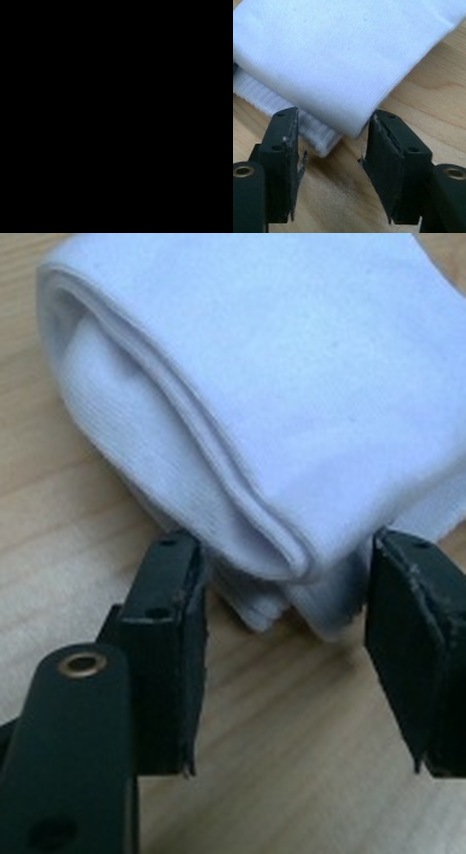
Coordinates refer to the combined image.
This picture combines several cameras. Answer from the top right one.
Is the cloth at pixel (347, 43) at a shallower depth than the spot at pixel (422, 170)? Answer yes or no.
No.
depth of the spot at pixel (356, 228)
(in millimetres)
Depth: 101mm.
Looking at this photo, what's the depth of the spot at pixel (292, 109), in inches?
Roughly 3.4in.
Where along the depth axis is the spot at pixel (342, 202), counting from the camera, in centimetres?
10.5cm or so.
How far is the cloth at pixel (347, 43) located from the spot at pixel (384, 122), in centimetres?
Best guess: 3.3cm.
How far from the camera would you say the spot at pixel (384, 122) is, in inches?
3.3in.
